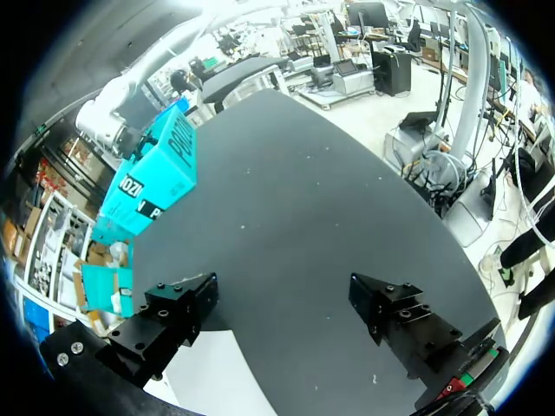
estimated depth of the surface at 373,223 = 24.3 cm
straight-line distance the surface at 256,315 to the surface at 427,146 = 110.4 cm
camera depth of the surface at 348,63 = 138.2 cm
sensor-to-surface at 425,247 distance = 19.6 cm
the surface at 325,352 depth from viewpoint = 17.8 cm
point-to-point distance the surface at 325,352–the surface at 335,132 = 40.8 cm
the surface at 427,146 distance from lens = 72.9 cm
